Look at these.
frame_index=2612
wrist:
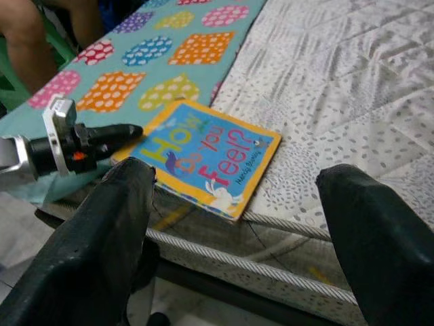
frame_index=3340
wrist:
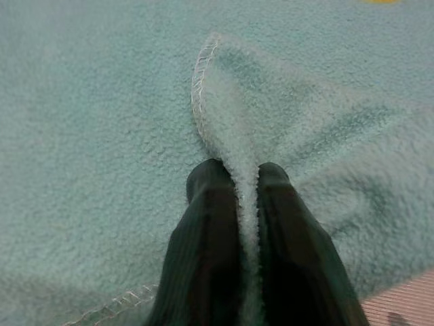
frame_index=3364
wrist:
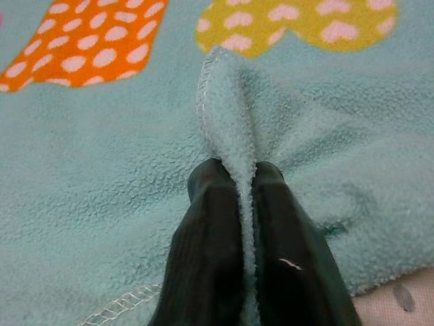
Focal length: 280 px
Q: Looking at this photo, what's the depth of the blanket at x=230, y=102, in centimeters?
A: 9.9 centimetres from the camera.
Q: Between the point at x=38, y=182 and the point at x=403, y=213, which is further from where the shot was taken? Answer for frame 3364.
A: The point at x=38, y=182.
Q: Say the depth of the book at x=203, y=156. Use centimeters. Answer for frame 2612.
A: It's roughly 38.6 centimetres from the lens.
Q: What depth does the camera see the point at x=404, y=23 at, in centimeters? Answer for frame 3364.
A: The depth is 12.2 centimetres.
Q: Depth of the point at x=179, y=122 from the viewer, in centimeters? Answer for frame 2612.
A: It's about 43.3 centimetres away.
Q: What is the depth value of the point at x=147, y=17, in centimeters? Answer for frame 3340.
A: 11.6 centimetres from the camera.
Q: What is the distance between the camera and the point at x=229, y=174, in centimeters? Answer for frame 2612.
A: Roughly 36.6 centimetres.
